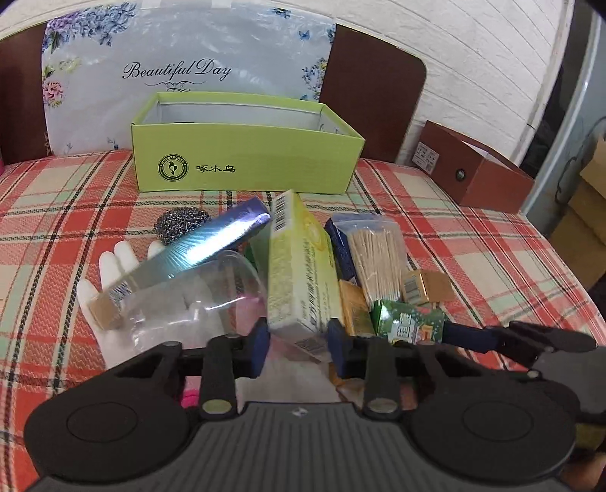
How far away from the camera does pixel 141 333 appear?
164mm

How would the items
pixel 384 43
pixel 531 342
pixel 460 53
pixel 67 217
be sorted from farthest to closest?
pixel 460 53 > pixel 384 43 > pixel 67 217 > pixel 531 342

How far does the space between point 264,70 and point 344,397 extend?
17.66 inches

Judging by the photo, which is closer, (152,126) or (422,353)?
(422,353)

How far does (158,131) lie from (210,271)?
0.600 ft

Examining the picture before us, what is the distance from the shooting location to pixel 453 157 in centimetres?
47.1

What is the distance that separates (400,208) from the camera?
408 millimetres

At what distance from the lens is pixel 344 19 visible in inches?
13.93

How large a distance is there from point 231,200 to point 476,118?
0.65 m

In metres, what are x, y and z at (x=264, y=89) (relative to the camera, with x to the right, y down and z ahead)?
(-0.056, -0.270, 0.397)

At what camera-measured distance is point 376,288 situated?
0.753 ft

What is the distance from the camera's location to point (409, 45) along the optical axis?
404 mm

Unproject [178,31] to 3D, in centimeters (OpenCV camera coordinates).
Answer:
(-17.8, -33.2, 28.8)

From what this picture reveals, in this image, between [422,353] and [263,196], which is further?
[263,196]

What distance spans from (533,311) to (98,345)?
0.53 m

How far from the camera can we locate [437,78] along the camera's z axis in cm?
46.5

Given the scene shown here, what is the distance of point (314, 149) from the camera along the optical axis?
0.32 meters
